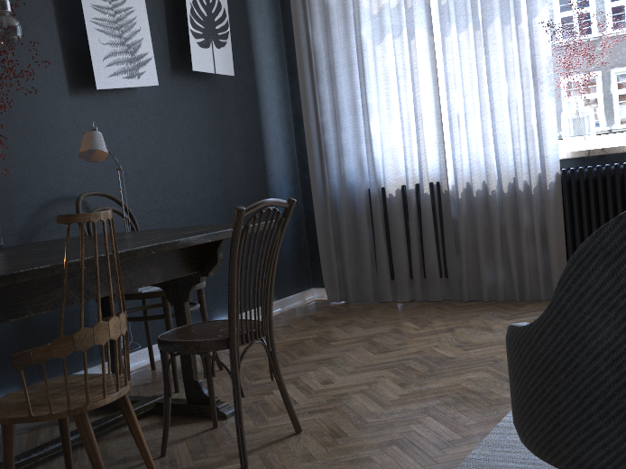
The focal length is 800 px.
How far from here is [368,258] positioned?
17.1 ft

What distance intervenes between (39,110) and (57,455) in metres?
1.64

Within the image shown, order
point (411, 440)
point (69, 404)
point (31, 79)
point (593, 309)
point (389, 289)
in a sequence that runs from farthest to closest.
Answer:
point (389, 289) → point (31, 79) → point (411, 440) → point (69, 404) → point (593, 309)

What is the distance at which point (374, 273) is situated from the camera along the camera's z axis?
5248 millimetres

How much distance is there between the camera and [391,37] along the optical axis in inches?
197

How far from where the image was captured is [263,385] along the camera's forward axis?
3.42m

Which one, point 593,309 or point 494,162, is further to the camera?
point 494,162

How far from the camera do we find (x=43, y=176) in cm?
363

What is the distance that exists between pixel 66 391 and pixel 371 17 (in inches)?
145

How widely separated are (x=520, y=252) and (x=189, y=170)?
6.51 ft

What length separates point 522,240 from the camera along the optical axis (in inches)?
184

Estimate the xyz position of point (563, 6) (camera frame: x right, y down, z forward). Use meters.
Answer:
(1.47, -1.34, 4.83)

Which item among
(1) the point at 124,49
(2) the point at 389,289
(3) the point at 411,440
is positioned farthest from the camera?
(2) the point at 389,289

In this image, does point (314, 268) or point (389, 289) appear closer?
point (389, 289)

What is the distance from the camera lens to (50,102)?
3693 mm

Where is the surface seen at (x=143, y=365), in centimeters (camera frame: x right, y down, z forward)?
(-87, 68, 407)

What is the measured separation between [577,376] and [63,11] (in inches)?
129

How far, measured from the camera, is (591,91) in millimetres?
4808

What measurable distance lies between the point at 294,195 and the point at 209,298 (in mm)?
1205

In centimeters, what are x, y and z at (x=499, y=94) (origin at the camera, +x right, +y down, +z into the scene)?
(106, -80, 466)

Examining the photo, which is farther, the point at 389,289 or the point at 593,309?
the point at 389,289

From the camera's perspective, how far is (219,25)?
15.5 feet

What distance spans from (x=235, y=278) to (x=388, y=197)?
276 centimetres
